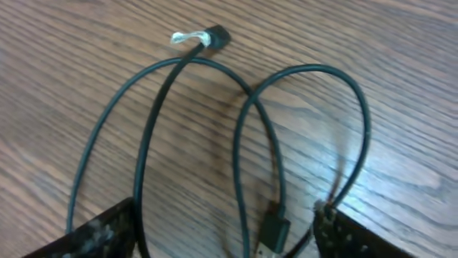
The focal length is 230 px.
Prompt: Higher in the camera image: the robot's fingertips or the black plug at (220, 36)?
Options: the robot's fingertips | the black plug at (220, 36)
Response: the black plug at (220, 36)

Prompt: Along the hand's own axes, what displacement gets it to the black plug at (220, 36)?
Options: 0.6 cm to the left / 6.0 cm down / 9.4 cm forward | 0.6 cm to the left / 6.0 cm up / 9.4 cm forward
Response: 0.6 cm to the left / 6.0 cm up / 9.4 cm forward

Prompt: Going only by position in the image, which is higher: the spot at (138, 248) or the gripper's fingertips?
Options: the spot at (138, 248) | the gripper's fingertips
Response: the gripper's fingertips

